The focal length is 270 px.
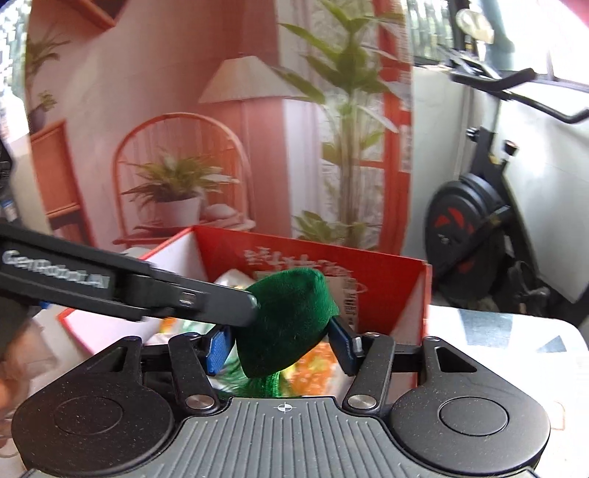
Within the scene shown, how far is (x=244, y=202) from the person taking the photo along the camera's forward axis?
78.4 cm

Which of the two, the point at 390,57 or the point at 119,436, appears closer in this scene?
the point at 119,436

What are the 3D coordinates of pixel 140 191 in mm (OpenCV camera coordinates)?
(-417, -196, 726)

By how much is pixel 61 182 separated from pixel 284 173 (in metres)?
0.729

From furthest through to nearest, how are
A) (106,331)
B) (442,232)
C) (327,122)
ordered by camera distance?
(442,232) > (327,122) > (106,331)

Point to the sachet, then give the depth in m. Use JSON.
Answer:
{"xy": [286, 316], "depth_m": 0.133}

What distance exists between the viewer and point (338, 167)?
74.7cm

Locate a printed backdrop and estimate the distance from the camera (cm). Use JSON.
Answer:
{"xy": [184, 128], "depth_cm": 65.7}

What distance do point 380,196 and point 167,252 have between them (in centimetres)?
66.8

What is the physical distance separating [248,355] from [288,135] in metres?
0.676

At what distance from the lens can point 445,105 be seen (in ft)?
3.113

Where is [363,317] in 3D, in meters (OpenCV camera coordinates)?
(0.095, 0.069, 0.304)

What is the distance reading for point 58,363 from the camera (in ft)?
0.980

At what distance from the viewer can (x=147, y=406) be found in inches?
2.03

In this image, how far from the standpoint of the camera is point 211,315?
4.95 inches

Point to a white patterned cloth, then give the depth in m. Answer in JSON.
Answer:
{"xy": [497, 327], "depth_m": 0.313}

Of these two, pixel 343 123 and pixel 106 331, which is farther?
pixel 343 123

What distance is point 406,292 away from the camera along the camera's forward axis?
26.7 cm

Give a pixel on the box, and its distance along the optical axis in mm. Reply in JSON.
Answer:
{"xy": [387, 279], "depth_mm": 273}

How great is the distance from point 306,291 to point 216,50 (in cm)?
72.4

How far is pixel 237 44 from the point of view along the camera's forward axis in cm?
55.6
